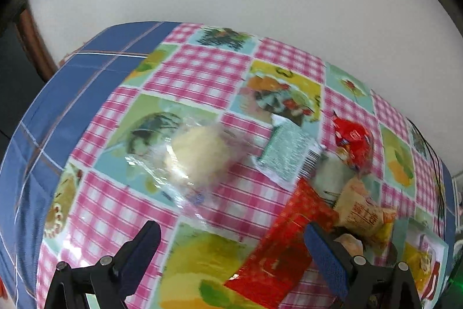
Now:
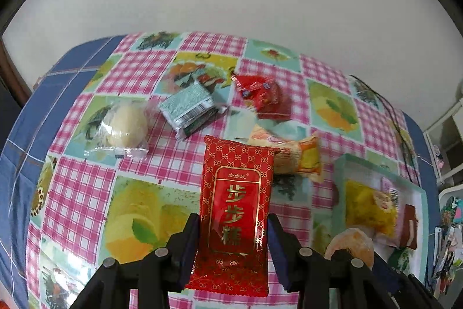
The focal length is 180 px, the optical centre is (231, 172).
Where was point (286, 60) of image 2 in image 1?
[362, 97]
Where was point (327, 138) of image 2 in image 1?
[392, 195]
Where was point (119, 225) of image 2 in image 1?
[180, 284]
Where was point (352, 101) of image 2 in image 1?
[410, 152]
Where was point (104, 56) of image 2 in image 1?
[152, 43]
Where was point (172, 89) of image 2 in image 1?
[254, 110]
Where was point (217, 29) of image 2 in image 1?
[293, 41]
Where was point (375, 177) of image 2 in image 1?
[419, 235]
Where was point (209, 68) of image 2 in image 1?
[294, 92]
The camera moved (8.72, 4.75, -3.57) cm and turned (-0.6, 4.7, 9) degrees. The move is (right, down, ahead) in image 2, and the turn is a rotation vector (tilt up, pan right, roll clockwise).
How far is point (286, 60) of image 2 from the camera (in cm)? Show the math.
Same point in image 1: (362, 97)
Lens distortion: too large to triangulate
Depth by eye ~ 30.0 cm
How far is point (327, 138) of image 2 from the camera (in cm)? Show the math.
Same point in image 1: (392, 195)
Lens distortion: too large to triangulate
Depth by eye ~ 24.7 cm
